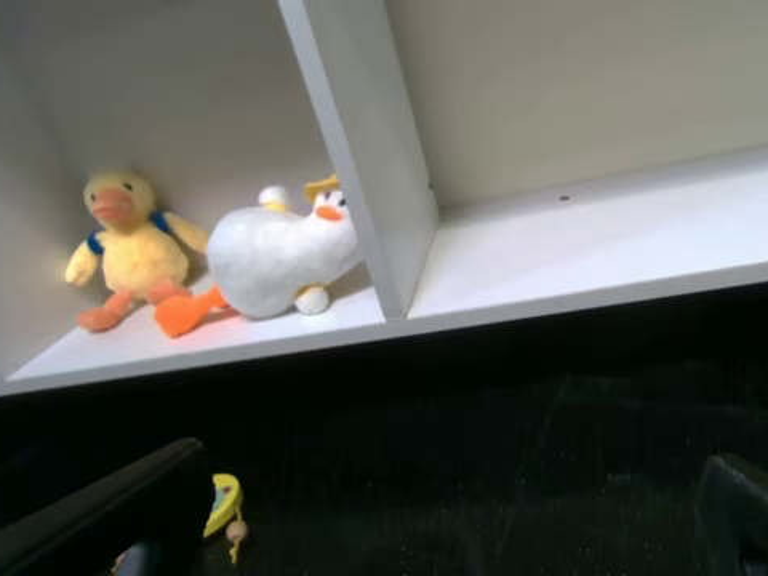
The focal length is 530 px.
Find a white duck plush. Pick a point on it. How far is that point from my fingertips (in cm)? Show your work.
Where the fingertips would meet: at (462, 454), depth ≈ 9.9 cm
White duck plush: at (280, 255), depth ≈ 34.1 cm
Ahead = object depth - fingertip depth = 34.1 - 9.9 = 24.2 cm
Right of the fingertips ≈ -11.8 cm
Down from the fingertips ≈ -5.5 cm
Straight-line distance = √(ahead² + right² + down²) = √(24.2² + (-11.8)² + (-5.5)²) = 27.5 cm
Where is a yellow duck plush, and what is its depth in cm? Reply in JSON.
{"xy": [125, 242], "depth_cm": 42.7}
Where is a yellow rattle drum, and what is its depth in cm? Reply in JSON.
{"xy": [226, 504], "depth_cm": 32.9}
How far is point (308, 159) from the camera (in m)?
0.442
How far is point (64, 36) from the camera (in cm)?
40.1
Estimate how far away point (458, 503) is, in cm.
30.1
